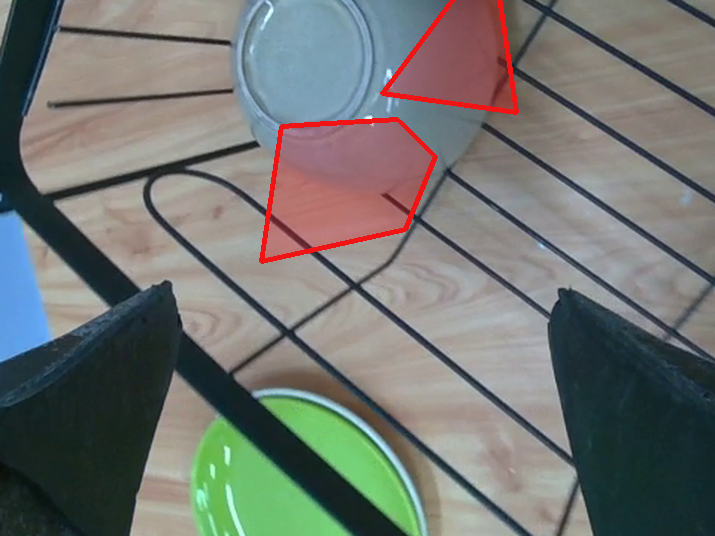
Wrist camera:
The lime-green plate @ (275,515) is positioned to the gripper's left.
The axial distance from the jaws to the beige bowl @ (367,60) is 10.8 centimetres.
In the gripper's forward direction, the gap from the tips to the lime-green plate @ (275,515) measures 2.7 centimetres.
